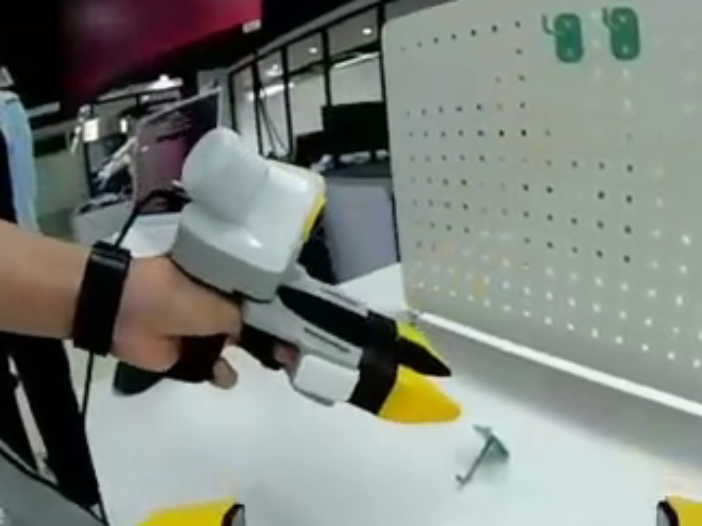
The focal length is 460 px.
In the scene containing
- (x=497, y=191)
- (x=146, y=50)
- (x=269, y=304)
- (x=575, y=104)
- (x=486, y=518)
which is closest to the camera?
(x=269, y=304)

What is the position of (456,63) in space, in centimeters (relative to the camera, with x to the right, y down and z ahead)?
(9.8, -20.4, 42.5)

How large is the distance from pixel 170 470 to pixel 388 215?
2034mm

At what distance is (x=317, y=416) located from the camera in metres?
0.407

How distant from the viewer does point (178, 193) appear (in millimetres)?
251

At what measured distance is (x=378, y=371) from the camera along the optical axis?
0.239 m

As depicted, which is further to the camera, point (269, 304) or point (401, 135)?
point (401, 135)

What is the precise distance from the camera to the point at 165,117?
88.5 cm

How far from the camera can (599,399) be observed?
351 mm

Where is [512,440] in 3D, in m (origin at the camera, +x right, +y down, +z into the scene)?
(0.124, 0.142, 0.328)

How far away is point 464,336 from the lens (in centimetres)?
51.1

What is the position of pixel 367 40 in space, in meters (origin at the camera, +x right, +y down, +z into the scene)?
(0.079, -2.476, 4.681)

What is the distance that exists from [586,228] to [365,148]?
9.129 feet

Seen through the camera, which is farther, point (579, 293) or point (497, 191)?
point (497, 191)

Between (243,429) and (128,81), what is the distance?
705 millimetres

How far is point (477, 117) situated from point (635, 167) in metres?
0.168

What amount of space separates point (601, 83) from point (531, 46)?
0.247ft

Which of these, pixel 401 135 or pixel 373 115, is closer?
pixel 401 135

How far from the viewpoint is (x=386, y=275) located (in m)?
0.759

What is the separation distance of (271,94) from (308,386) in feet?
20.484

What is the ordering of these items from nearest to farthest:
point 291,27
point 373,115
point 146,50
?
1. point 146,50
2. point 373,115
3. point 291,27

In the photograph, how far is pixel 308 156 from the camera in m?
3.058

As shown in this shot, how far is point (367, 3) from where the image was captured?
14.642 ft
